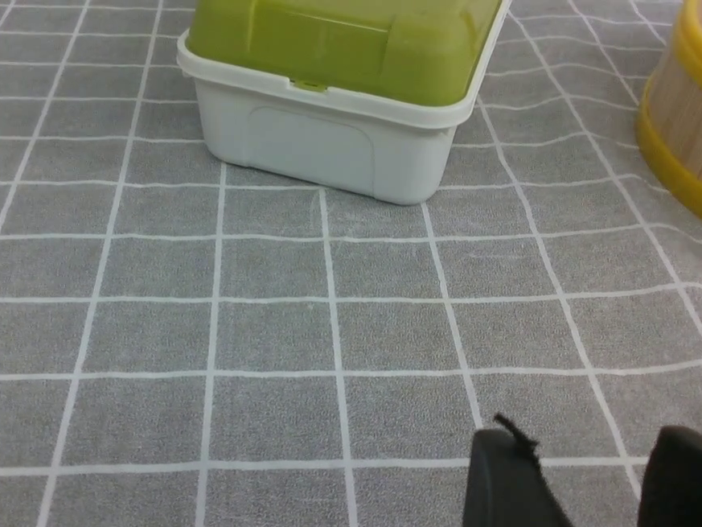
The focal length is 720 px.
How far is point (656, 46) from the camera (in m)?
0.484
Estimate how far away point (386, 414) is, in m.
0.247
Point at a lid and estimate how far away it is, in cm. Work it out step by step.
Position in the image: (392, 49)
Opposite edges: (194, 53), (480, 53)
Size in the image = 480 - 194 = 286 px
Physical size ~ 11.9 cm
Distance = focal length * physical size / size in the image = 720 * 11.9 / 286 = 30.0 cm
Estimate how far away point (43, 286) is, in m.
0.285
